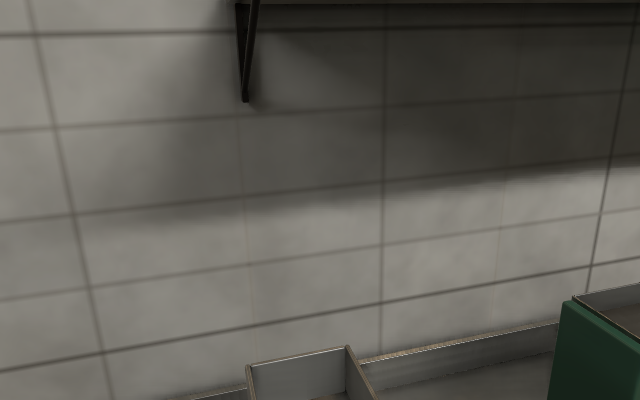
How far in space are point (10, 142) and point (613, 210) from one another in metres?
0.895

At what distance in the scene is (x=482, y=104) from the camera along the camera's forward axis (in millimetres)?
650

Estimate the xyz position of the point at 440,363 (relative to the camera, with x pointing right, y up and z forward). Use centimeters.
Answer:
(20.0, -27.2, 75.5)

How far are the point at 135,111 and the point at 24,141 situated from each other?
0.405ft

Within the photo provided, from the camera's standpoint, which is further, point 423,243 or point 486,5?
point 423,243

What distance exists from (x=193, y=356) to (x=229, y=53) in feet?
1.368

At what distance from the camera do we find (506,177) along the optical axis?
699mm

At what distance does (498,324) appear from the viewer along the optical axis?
787 mm

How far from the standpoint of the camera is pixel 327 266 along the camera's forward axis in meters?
0.661

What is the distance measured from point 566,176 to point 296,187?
1.457 feet

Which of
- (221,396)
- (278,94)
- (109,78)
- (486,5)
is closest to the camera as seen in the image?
(109,78)

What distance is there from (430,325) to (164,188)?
1.547 ft

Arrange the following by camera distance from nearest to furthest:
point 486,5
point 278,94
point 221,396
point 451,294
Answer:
point 278,94, point 486,5, point 221,396, point 451,294

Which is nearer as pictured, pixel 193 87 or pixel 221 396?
pixel 193 87

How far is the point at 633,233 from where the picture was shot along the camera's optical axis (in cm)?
80.9

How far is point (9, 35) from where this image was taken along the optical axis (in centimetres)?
47.5

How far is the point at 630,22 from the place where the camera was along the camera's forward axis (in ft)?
2.216

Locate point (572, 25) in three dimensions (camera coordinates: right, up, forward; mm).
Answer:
(362, 250, 651)

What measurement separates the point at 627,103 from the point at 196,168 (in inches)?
26.31

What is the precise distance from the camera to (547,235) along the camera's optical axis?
75.6 centimetres

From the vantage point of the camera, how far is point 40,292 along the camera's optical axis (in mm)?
562

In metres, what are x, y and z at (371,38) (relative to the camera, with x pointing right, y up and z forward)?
(0.066, 0.206, 0.579)

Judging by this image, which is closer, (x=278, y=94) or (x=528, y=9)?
(x=278, y=94)
